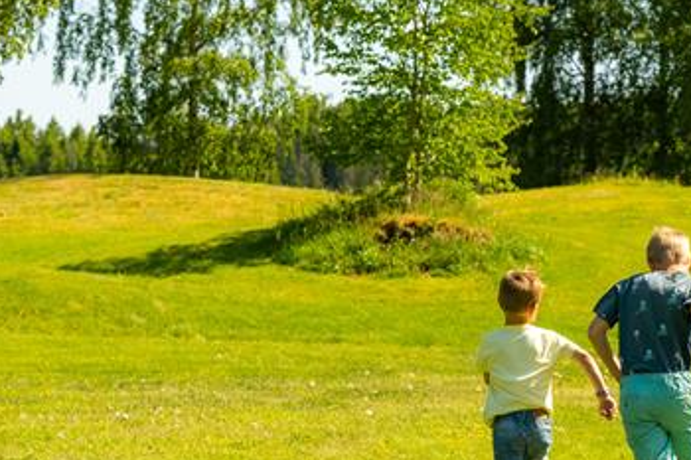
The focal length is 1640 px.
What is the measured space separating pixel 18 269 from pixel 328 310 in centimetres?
625

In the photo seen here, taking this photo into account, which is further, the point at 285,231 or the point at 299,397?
the point at 285,231

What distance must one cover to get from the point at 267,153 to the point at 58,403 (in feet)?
130

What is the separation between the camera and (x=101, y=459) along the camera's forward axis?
15.7 m

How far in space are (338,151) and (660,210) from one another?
1035cm

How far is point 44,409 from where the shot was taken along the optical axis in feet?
63.6

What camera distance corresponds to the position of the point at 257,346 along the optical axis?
93.2 feet

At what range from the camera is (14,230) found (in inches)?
1608

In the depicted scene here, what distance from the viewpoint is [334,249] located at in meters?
36.2

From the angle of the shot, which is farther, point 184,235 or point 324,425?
point 184,235

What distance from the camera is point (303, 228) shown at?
123 ft

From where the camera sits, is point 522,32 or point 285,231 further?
point 522,32

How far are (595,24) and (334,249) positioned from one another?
29.4 m

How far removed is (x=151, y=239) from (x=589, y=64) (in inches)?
1141

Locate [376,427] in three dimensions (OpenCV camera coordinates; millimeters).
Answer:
(339, 2138, 17931)

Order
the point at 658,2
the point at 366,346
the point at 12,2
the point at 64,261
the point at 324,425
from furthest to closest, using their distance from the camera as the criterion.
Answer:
the point at 658,2 > the point at 12,2 > the point at 64,261 > the point at 366,346 > the point at 324,425

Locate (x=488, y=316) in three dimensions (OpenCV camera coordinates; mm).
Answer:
(2812, 1708, 32169)

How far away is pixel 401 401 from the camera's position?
20.5m

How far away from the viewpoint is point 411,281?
3471 centimetres

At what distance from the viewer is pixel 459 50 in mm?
36539

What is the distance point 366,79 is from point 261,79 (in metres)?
21.7

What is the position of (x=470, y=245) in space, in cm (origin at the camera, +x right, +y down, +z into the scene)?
(278, 35, 3628)

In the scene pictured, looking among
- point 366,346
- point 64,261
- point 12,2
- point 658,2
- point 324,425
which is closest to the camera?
point 324,425
